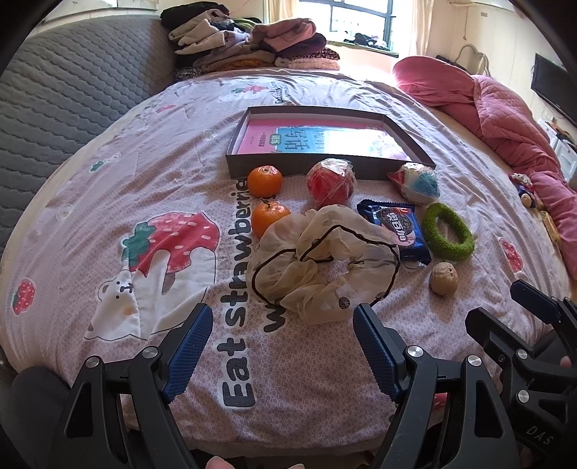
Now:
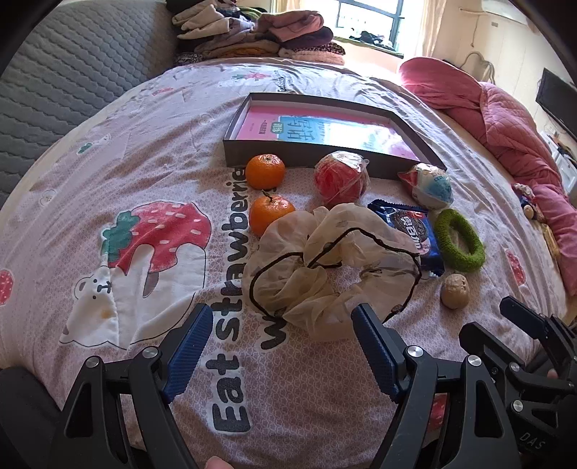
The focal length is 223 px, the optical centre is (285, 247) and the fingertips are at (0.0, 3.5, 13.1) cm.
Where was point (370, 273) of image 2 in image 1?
[355, 265]
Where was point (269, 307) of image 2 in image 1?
[270, 296]
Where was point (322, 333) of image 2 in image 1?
[315, 315]
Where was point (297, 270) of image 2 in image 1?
[291, 264]
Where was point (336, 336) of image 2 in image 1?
[329, 319]
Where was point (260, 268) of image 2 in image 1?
[260, 263]
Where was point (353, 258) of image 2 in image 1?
[340, 252]
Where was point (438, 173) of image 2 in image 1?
[423, 170]
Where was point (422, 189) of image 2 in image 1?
[409, 187]
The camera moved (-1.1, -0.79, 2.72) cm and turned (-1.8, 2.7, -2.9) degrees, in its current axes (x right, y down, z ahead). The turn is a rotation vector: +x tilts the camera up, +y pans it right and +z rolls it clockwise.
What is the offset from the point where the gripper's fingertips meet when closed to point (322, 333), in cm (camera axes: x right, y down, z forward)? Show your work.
Match in image 1: (315, 315)
Lens distortion: small
Corrected for the turn = (315, 315) rotated by (1.8, -2.7, 2.9) degrees = (301, 308)
Shift in y = 308 - 333 = -25 px
Pixels from centre = 308 - 247 = 61 px
Depth = (focal length · move down - pixels from centre · move ahead) / shift = (223 · (-0.79) - 61 · 2.72) / (-25) = (-176.17 - 165.92) / (-25) = -342.09 / (-25) = 13.7 cm
Right of the camera ≈ 2.5 cm
Down from the camera ≈ 5.6 cm
Offset = (right, down, depth) - fingertips = (2.5, 5.6, 13.7) - (0.0, 3.5, 13.1) = (2.5, 2.1, 0.6) cm
Between the fingers? no
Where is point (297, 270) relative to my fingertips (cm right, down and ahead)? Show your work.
Match in image 1: (291, 264)
Lens distortion: small
Corrected for the turn = (291, 264) rotated by (1.8, -2.7, 2.9) degrees = (280, 257)
Shift in x = 280 - 297 = -17 px
Pixels from centre = 280 - 285 = -5 px
Depth = (focal length · move right - pixels from centre · move ahead) / shift = (223 · (-1.1) - (-5) · 2.72) / (-17) = (-245.3 - (-13.6)) / (-17) = -231.7 / (-17) = 13.6 cm
Right of the camera = (x - centre x) · depth / focal length = (297 - 285) · 13.6 / 223 = 0.7 cm
Down from the camera = (y - centre y) · depth / focal length = (270 - 247) · 13.6 / 223 = 1.4 cm
Offset = (right, down, depth) - fingertips = (0.7, 1.4, 13.6) - (0.0, 3.5, 13.1) = (0.7, -2.1, 0.5) cm
Between the fingers? no
